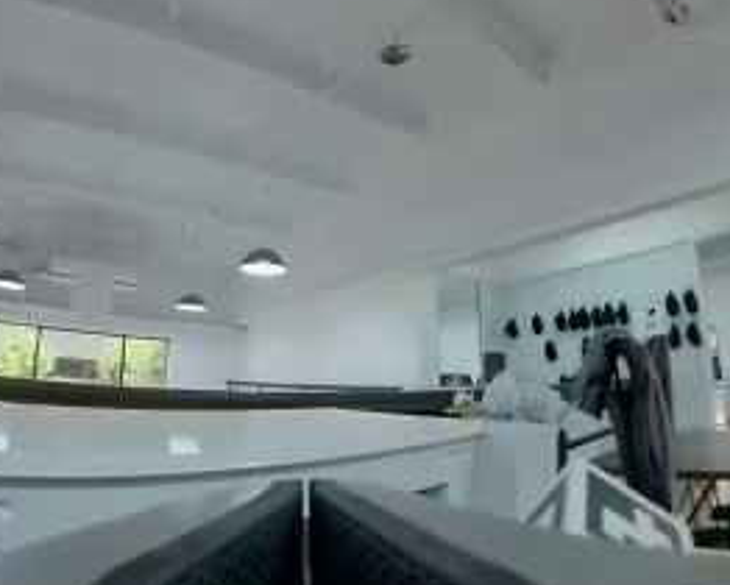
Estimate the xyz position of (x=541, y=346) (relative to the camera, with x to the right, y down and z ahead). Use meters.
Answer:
(2.293, 0.709, 5.361)

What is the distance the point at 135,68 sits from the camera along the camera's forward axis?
3333 mm

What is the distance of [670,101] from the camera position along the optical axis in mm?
2967

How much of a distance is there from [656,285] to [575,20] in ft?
10.26

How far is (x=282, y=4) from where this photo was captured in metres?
2.87

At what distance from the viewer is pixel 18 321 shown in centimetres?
509.6

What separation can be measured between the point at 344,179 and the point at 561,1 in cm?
334.2

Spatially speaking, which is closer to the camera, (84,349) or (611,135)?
(611,135)

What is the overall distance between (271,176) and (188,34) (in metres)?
2.30

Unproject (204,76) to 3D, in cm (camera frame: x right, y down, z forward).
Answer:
(-151.7, -211.9, 358.3)

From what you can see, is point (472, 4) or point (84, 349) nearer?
point (472, 4)

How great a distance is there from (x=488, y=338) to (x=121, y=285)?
556.1cm

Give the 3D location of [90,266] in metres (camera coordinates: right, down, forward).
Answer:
(-4.248, -0.378, 5.665)

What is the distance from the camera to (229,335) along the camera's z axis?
6.70 metres

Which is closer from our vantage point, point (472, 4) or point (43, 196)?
point (472, 4)

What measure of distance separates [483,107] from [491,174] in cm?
75.9

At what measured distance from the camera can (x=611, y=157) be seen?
3.32 m

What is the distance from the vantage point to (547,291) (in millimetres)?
5440

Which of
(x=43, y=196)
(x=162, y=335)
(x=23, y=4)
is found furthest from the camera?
(x=162, y=335)

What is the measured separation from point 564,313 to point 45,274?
24.417 feet

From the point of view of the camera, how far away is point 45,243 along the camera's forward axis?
5418mm

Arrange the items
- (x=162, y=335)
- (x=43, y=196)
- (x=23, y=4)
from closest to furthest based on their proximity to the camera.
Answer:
(x=23, y=4), (x=43, y=196), (x=162, y=335)

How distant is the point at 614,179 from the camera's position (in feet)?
10.87
